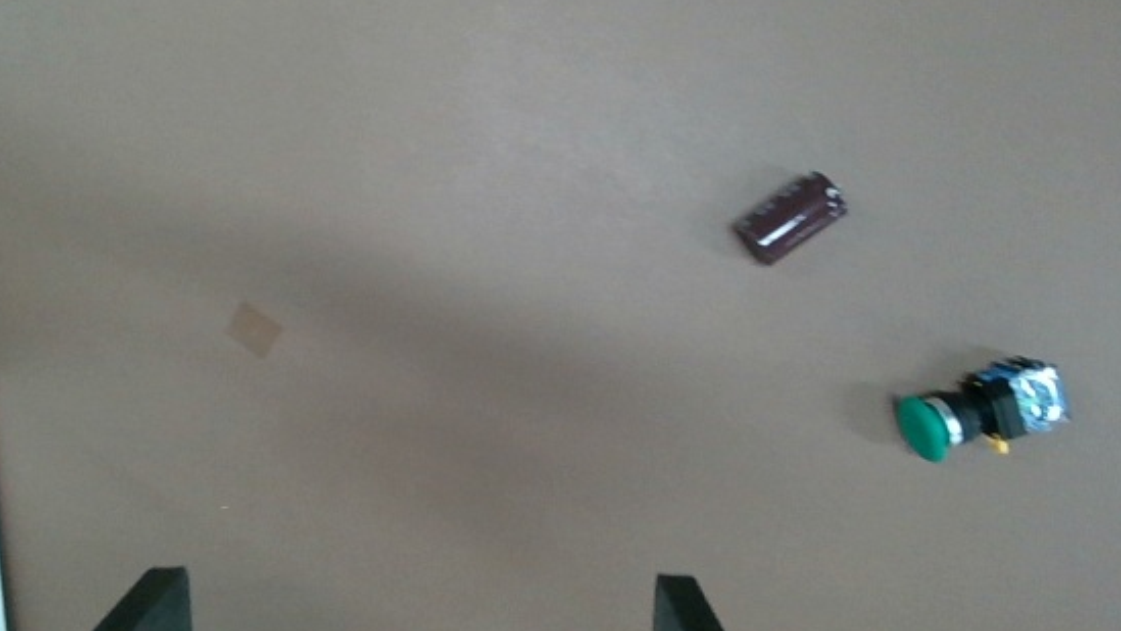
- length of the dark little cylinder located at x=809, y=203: 5.5cm.
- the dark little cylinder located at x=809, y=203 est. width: 2.9cm.
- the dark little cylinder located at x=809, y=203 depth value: 42.4cm.
